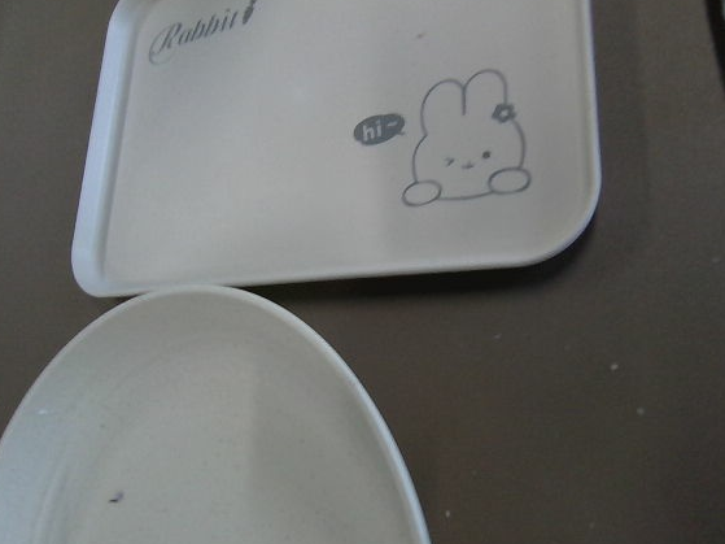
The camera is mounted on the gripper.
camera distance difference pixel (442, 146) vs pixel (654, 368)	6 centimetres
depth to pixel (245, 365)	20 centimetres
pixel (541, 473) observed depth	23 centimetres
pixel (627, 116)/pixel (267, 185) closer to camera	pixel (627, 116)
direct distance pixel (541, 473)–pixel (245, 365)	12 centimetres
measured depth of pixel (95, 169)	39 centimetres
